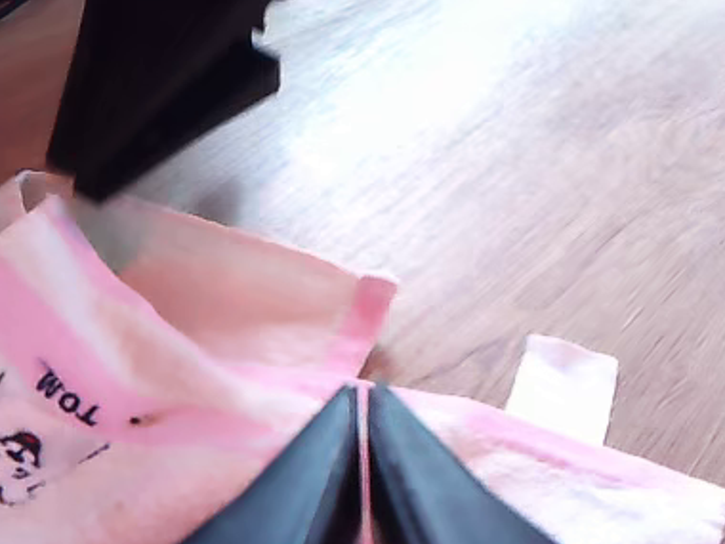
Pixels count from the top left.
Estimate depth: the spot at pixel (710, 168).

37.5 centimetres

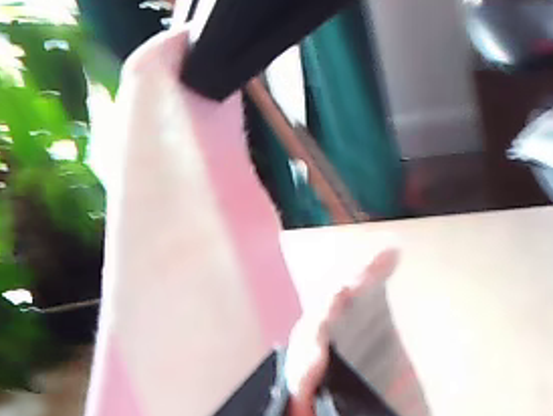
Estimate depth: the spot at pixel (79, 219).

75.5 centimetres

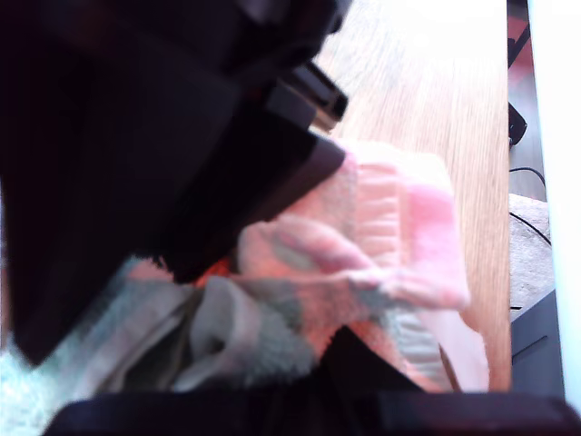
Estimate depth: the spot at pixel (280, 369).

8.5 centimetres

